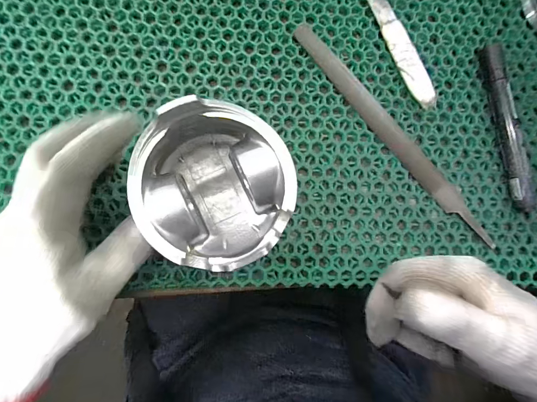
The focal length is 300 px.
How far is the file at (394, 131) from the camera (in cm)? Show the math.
Opposite edges: (295, 28), (493, 248)
Physical size ≈ 25.2 cm
Size in pixels = √((493 − 295)² + (248 − 28)²) = 296 px
Depth = focal length × physical size ÷ size in pixels = 300 × 25.2 ÷ 296 = 25.5 cm
